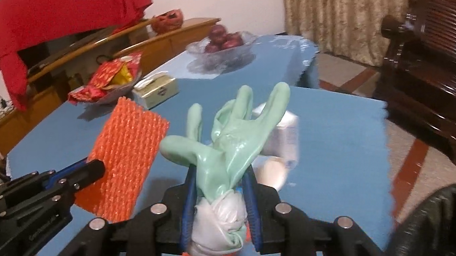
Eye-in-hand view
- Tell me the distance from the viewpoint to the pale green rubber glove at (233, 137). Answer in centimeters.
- I'd say 11.8 cm.
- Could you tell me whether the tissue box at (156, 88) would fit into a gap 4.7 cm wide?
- No.
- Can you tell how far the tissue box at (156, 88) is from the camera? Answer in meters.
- 0.573 m from the camera.
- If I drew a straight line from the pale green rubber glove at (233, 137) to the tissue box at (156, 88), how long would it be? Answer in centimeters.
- Roughly 50.2 cm in a straight line.
